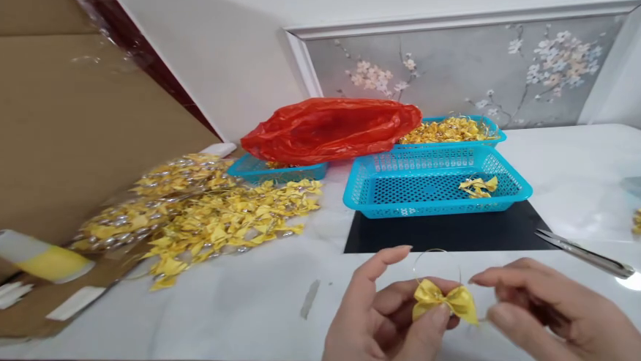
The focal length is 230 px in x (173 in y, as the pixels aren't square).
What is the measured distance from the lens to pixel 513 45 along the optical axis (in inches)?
15.11

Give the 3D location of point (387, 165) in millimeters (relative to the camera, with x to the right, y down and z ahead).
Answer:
(140, -41, 486)

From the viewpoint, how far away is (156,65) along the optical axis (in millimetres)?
676

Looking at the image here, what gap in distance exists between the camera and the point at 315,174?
528 millimetres

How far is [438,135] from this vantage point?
19.04 inches

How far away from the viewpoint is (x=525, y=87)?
1.452 ft

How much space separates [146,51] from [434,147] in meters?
0.735

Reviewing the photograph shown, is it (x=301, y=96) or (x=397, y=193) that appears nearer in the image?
(x=397, y=193)

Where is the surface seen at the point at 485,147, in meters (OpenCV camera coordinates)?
(0.331, -0.085, 0.401)

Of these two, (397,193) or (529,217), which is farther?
(397,193)

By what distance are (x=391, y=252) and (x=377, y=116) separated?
0.432 meters

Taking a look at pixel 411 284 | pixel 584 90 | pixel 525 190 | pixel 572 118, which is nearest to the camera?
pixel 411 284

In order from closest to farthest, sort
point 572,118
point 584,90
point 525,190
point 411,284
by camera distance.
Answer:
point 411,284 < point 525,190 < point 584,90 < point 572,118

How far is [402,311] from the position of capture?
181mm

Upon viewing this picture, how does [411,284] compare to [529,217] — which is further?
[529,217]

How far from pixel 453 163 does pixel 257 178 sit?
1.389ft

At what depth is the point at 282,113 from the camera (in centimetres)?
51.3

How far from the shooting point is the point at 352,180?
15.93 inches

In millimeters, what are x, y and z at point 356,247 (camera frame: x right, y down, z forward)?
(53, 126, 353)

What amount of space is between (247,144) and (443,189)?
408 mm

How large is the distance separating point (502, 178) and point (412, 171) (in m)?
0.177

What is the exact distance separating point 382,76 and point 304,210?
0.457 meters

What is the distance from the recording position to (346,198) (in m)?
0.368
